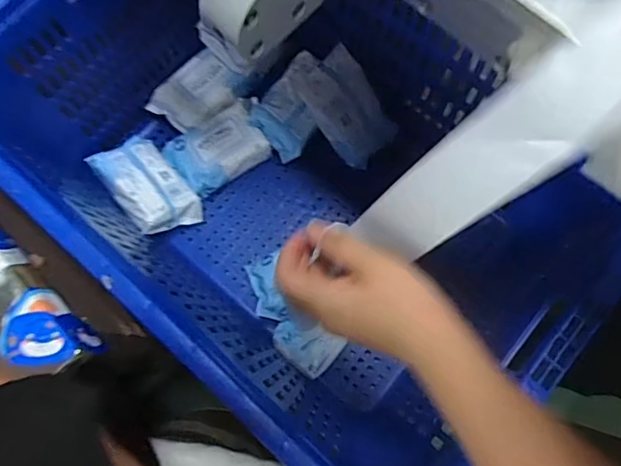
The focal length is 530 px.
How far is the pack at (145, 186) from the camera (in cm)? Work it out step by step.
Edges: (126, 140), (197, 225)
Actual size ≈ 17.6 cm
Apparent size = √((197 − 126)² + (225 − 140)²) = 111 px
Depth = focal length × actual size / apparent size = 530 × 17.6 / 111 = 84.0 cm
